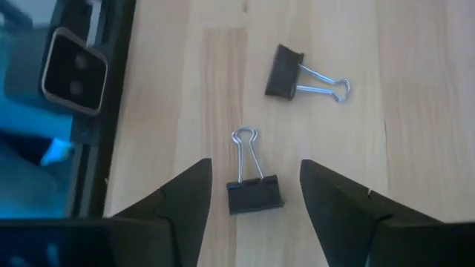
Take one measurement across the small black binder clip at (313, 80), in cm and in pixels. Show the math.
Physical size ~ 5.6 cm
Edge pixels: (272, 69), (350, 91)
Size in the image = sqrt((350 - 272)**2 + (91 - 69)**2) = 81 px
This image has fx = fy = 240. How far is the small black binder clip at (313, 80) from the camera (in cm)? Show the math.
Depth = focal length * physical size / size in the image = 240 * 5.6 / 81 = 16.6 cm
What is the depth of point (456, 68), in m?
0.160
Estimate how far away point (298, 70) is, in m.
0.164
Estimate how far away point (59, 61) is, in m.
0.139
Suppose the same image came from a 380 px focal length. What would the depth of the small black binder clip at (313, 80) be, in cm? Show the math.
Depth = focal length * physical size / size in the image = 380 * 5.6 / 81 = 26.3 cm
